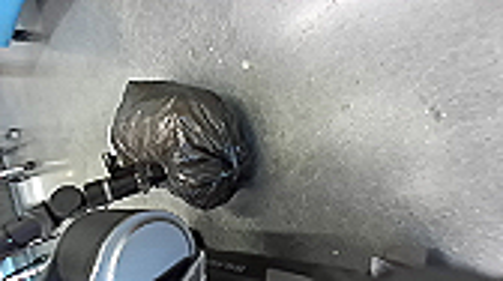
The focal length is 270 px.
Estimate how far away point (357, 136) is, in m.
0.453
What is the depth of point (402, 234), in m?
0.431
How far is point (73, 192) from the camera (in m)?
0.561
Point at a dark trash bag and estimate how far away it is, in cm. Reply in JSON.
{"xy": [178, 127], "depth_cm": 49.2}
